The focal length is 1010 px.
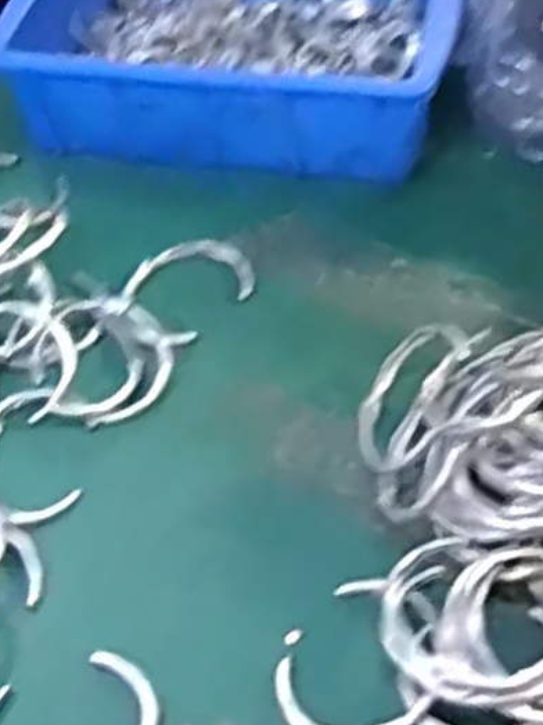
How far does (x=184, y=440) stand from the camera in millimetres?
460

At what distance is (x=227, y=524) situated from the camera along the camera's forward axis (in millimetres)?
433

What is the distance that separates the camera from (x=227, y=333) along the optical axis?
49.4 cm

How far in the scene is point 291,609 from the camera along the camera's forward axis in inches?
15.98

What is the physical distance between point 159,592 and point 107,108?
26.8 cm

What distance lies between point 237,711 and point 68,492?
0.398 ft

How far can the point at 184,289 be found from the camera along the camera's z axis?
508mm

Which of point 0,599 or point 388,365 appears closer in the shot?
point 0,599

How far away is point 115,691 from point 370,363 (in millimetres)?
181

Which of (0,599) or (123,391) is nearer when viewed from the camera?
(0,599)

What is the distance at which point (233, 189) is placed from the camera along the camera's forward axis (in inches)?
21.96

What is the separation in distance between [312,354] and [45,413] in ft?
0.416

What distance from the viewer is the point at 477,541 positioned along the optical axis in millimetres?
396

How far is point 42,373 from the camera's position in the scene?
0.476 m

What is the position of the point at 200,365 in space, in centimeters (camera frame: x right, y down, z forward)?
(-3.4, 0.1, 48.2)

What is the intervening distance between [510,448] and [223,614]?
13.0cm

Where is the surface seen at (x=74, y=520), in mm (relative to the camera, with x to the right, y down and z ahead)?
(-84, 66, 437)

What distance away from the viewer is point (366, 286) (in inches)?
19.81

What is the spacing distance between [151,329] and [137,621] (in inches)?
5.50

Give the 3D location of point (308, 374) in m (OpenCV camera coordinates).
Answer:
(0.017, 0.005, 0.474)
